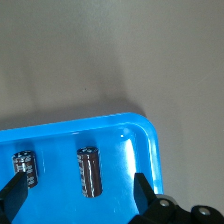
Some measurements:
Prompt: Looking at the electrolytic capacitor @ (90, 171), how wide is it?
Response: Width-wise, the electrolytic capacitor @ (90, 171) comes in at 2.7 centimetres.

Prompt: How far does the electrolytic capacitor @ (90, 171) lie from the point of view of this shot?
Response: The estimated depth of the electrolytic capacitor @ (90, 171) from the camera is 23.4 centimetres.

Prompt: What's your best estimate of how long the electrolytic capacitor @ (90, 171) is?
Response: Judging from the image, the electrolytic capacitor @ (90, 171) is about 6.7 centimetres long.

